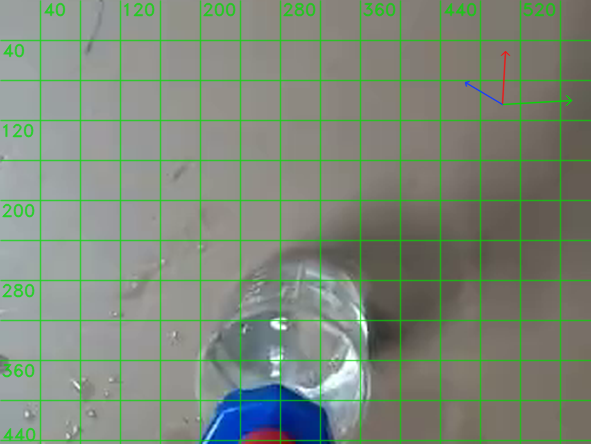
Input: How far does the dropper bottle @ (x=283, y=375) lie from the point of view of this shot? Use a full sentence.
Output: The distance between the lens and the dropper bottle @ (x=283, y=375) is 19.0 cm.
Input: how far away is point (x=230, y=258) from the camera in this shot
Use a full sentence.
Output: Point (x=230, y=258) lies at roughly 27.1 cm from the camera.
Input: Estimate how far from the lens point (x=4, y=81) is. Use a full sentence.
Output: The distance between the camera and point (x=4, y=81) comes out to 26.1 cm.
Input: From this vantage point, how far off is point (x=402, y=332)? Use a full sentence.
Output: Along the camera's viewing axis, point (x=402, y=332) is 27.3 cm out.
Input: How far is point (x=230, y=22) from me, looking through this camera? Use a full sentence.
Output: Looking through the camera, point (x=230, y=22) is about 25.2 cm away.
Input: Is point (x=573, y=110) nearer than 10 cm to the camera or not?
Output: no
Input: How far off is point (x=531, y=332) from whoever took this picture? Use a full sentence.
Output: The range from the camera to point (x=531, y=332) is 27.0 cm.
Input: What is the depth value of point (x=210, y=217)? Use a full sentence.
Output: As far as I can tell, point (x=210, y=217) is 26.8 cm from the camera.
